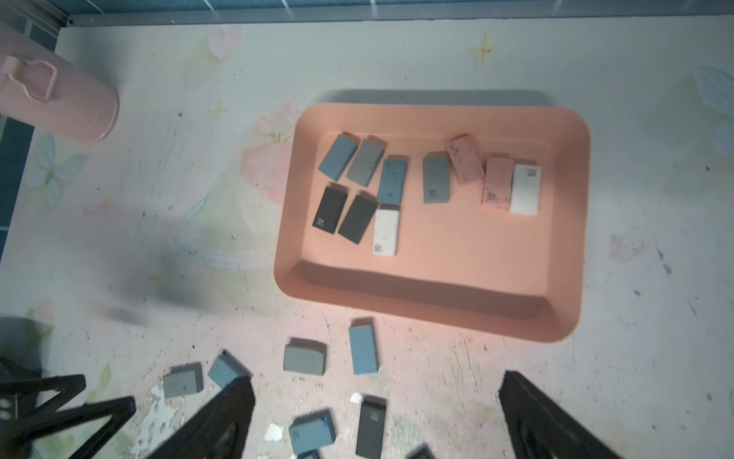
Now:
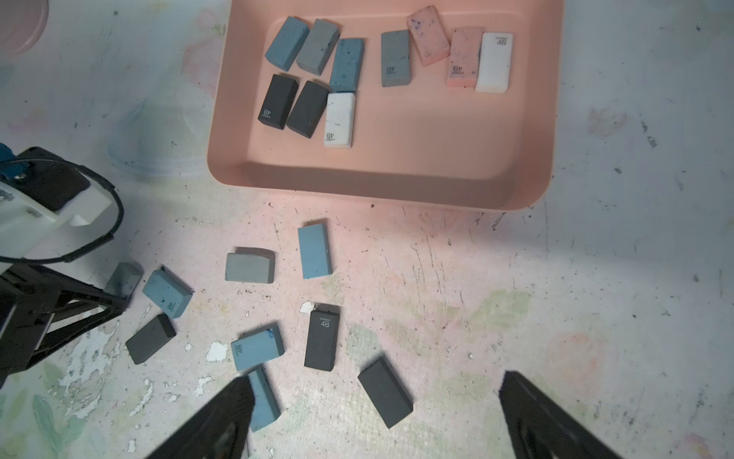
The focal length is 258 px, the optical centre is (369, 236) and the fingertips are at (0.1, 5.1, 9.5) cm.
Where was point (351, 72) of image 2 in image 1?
[396, 190]
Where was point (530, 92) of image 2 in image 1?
[558, 220]
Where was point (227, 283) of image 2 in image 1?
[284, 371]
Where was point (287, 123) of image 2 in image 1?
[338, 230]
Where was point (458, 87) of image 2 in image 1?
[492, 207]
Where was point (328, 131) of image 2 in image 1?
[376, 242]
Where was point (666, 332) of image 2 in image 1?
[683, 445]
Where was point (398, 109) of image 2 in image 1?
[438, 225]
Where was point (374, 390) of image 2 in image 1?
out of view
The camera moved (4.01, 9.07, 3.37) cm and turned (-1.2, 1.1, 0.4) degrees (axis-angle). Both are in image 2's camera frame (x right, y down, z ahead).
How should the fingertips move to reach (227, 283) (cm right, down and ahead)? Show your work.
Same point in image 1: (284, 371)
Lens distortion: small, but non-square pixels can throw off triangulation
Depth ≈ 25.5 cm
Right of the camera ≈ -14.0 cm
Down from the camera ≈ 4.3 cm
From the fingertips = (right, down, depth) − fingertips = (-14.0, 4.3, 25.5) − (0.1, 5.1, 9.5) = (-14.1, -0.8, 16.0) cm
Between the fingers? no
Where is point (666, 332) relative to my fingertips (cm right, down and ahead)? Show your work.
Same point in image 1: (683, 445)
Lens distortion: small, but non-square pixels can throw off triangulation
Depth ≈ 19.1 cm
Right of the camera ≈ 22.1 cm
Down from the camera ≈ 6.7 cm
From the fingertips = (right, down, depth) − fingertips = (22.1, 6.7, 19.1) − (0.1, 5.1, 9.5) = (22.0, 1.6, 9.6) cm
Between the fingers? no
